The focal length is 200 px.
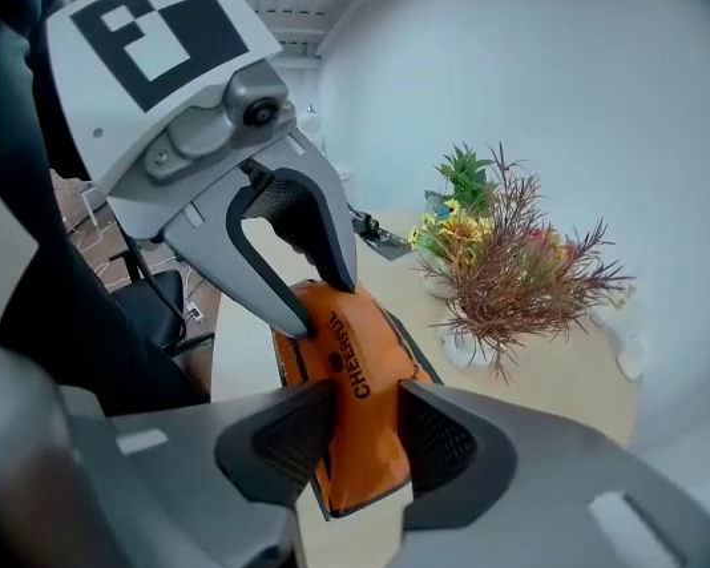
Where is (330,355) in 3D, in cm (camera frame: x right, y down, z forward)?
(-1.6, 4.6, 12.4)

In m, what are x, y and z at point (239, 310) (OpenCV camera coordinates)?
(-0.211, 0.048, 0.342)

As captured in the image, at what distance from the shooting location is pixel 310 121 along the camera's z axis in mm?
847

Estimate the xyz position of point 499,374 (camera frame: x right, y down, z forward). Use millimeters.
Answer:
(239, 154, 270)

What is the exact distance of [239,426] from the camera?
5.4 cm

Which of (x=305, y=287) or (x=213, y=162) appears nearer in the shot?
(x=213, y=162)

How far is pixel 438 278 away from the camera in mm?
374

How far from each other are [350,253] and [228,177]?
0.292 ft

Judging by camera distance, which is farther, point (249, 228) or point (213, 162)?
point (249, 228)

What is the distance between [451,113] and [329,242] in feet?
3.664

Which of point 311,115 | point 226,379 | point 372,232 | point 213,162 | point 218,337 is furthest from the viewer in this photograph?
point 311,115

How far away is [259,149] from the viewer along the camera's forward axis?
0.093m

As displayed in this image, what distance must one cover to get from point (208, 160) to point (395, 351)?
147 mm

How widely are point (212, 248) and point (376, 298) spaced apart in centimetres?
32.9

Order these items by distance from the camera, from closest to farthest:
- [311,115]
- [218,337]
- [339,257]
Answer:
[339,257] < [218,337] < [311,115]

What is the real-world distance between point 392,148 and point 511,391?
4.988 feet

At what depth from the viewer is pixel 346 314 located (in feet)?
0.400

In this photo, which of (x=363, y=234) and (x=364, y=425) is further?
(x=363, y=234)

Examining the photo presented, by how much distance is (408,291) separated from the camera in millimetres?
410

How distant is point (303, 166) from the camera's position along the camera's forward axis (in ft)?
0.366

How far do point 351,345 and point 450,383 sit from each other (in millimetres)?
233

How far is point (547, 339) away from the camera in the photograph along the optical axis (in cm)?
31.8

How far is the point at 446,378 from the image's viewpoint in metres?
0.270
